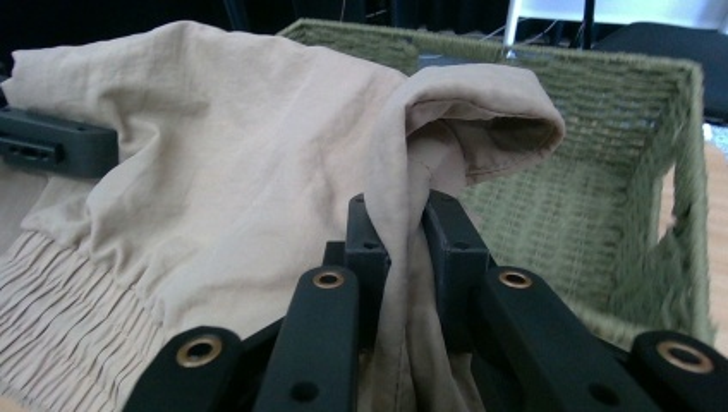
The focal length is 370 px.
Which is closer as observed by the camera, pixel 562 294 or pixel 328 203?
pixel 328 203

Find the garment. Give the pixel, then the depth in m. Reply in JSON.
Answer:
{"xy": [258, 172], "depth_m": 0.149}

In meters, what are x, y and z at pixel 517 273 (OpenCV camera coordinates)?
(0.030, 0.013, 0.074)

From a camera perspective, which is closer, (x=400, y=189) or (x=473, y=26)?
(x=400, y=189)

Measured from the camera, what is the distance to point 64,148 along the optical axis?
0.146 metres

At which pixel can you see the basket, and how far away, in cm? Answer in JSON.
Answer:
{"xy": [600, 172], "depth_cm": 36.9}

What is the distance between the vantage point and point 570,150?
37.7 cm

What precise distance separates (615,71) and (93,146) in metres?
0.365

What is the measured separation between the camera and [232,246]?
12.3cm

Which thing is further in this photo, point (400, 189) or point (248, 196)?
point (248, 196)

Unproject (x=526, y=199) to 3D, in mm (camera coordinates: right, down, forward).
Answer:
(155, -5, 356)

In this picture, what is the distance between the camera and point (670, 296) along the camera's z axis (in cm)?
18.1

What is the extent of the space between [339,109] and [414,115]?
0.066m

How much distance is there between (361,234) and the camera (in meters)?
0.085

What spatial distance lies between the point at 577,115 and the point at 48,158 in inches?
15.24

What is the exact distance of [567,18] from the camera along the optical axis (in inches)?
61.86

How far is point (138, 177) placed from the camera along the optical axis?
0.155m

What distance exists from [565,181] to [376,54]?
9.38 inches

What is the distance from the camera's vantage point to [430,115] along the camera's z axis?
0.316 ft
